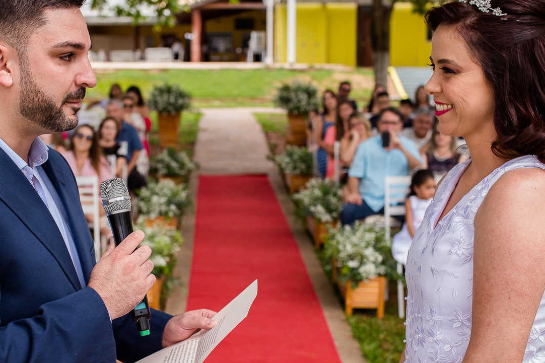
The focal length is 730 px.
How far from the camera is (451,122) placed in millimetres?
1804

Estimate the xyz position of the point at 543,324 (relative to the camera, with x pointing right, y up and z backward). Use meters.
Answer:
(0.65, -0.35, -1.77)

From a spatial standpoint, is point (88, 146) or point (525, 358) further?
point (88, 146)

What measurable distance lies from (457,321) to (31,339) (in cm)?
101

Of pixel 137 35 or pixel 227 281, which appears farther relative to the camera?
pixel 137 35

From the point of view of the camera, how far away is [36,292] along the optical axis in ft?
5.18

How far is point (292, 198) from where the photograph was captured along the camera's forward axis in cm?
1129

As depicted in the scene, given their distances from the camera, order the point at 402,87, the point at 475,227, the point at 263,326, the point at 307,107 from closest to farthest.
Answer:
the point at 475,227
the point at 263,326
the point at 307,107
the point at 402,87

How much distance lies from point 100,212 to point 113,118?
1.60 metres

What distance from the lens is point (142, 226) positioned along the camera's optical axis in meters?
7.41

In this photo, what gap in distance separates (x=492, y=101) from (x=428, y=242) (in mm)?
377

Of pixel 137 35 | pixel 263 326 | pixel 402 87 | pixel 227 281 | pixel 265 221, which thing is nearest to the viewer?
pixel 263 326

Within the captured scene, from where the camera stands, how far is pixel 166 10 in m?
16.7

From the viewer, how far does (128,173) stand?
939 centimetres

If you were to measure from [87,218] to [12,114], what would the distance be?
6212mm

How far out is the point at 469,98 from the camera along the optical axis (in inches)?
69.3

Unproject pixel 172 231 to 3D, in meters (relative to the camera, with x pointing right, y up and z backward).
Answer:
(-1.03, -0.51, -7.38)

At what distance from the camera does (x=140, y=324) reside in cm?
184

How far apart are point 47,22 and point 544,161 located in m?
1.16

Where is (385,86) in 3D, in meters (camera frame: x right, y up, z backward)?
(2.17, 1.82, -14.38)

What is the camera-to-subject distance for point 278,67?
27756 millimetres

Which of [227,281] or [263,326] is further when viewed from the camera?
[227,281]

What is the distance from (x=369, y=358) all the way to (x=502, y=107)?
165 inches
